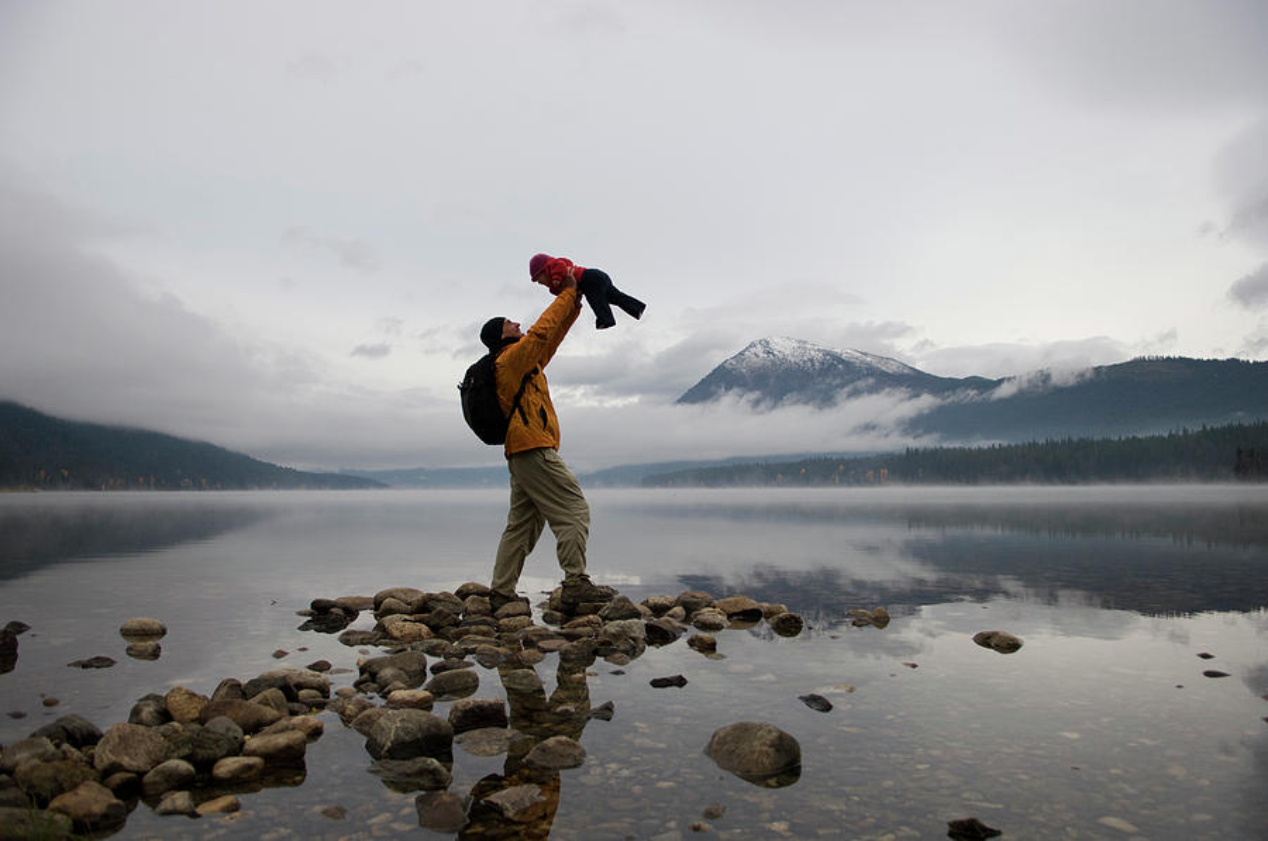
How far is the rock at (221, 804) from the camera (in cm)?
416.0
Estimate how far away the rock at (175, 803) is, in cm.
415.6
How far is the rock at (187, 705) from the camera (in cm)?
569.5
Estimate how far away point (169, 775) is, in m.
4.480
